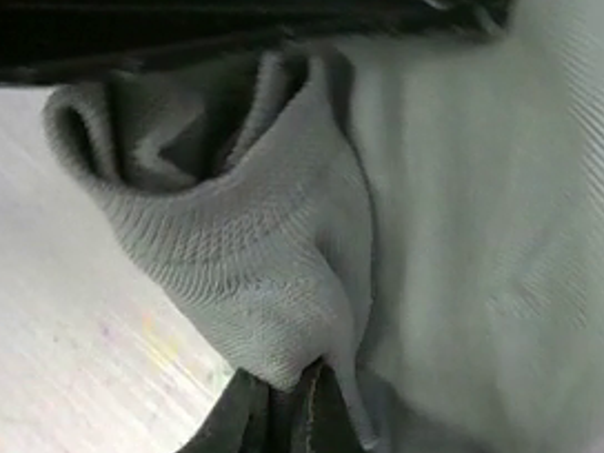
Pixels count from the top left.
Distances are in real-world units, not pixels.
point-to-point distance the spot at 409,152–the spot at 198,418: 7.1 centimetres
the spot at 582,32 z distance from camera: 12.3 centimetres
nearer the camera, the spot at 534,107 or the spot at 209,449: the spot at 209,449
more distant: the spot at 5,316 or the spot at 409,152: the spot at 5,316
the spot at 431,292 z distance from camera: 14.2 centimetres
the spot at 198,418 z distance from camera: 17.5 centimetres
